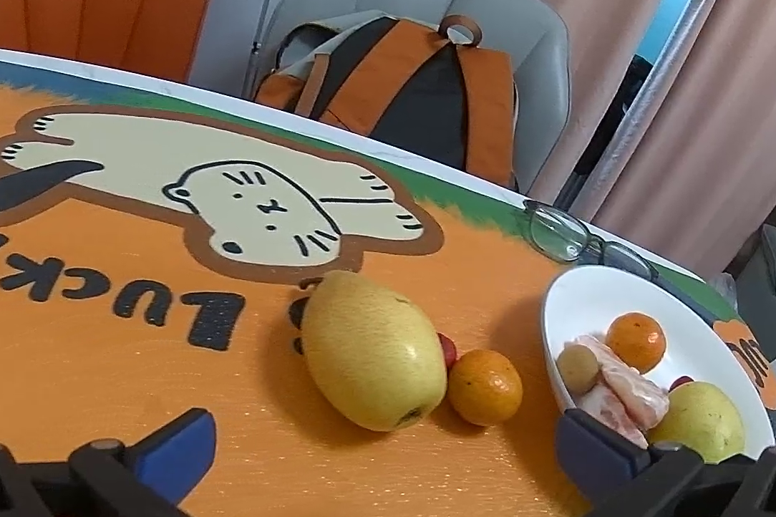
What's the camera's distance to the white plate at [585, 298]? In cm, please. 34.9
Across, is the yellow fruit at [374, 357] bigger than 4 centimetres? yes
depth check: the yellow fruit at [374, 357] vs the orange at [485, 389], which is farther orange
